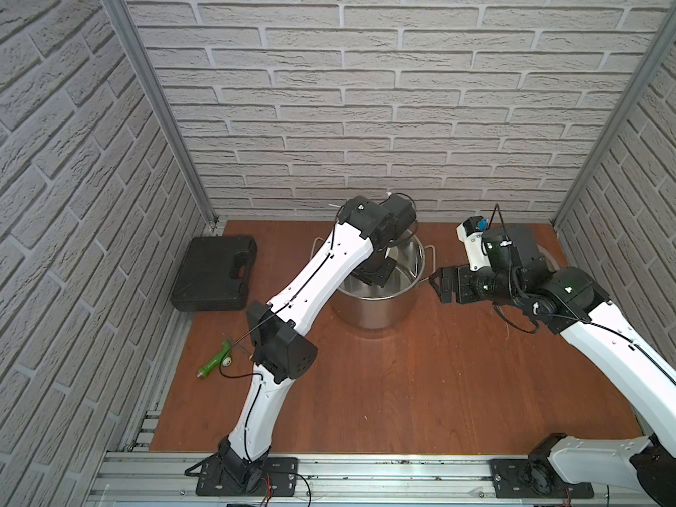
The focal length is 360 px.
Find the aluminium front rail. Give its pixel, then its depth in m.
(323, 479), 0.770 m
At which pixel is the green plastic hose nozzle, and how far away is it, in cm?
(217, 359), 89.6 cm
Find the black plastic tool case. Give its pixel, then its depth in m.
(215, 271), 1.020 m
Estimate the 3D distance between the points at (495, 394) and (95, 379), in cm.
87.3
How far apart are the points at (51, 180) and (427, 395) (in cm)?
86.2
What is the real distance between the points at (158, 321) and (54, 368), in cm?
32.5
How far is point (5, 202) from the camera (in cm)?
54.3
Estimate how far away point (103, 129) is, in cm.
75.4
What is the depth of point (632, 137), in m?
0.93
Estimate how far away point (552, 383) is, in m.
0.88
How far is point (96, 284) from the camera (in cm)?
73.5
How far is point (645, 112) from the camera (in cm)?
89.3
